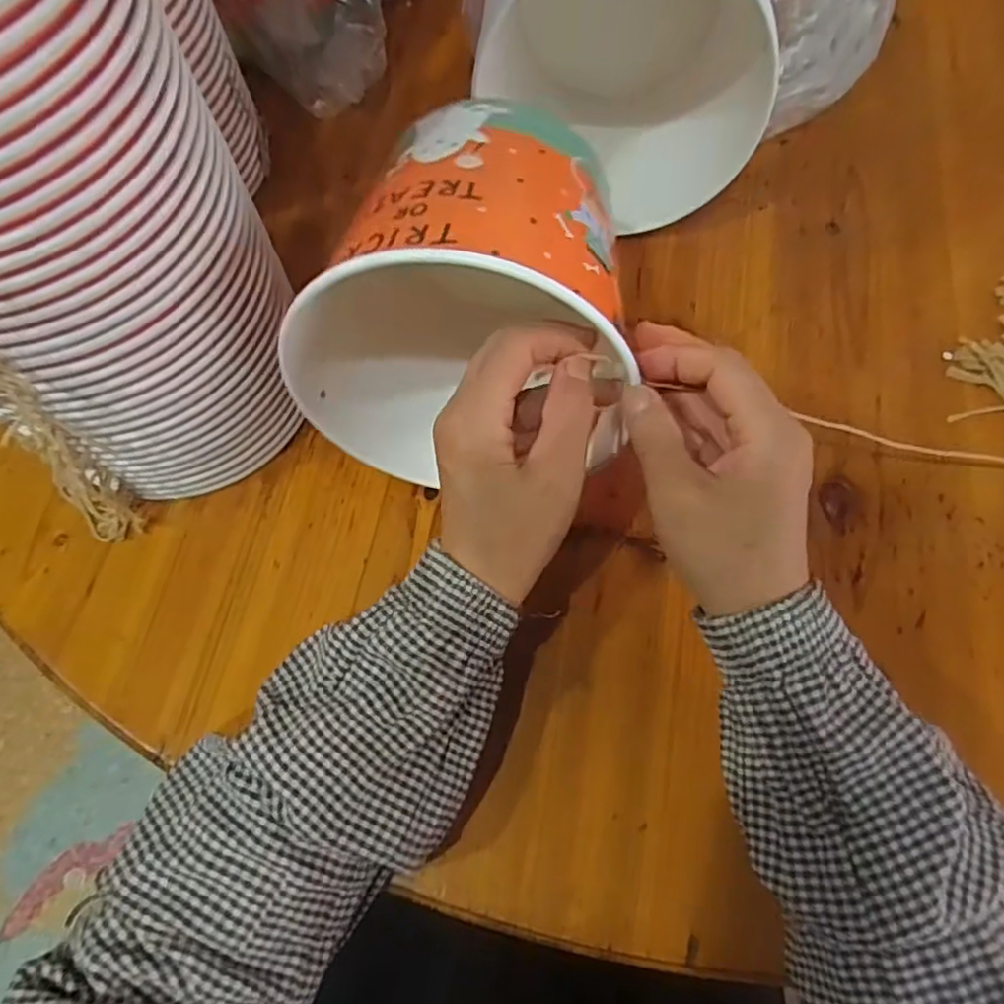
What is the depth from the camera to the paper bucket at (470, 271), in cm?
32.6
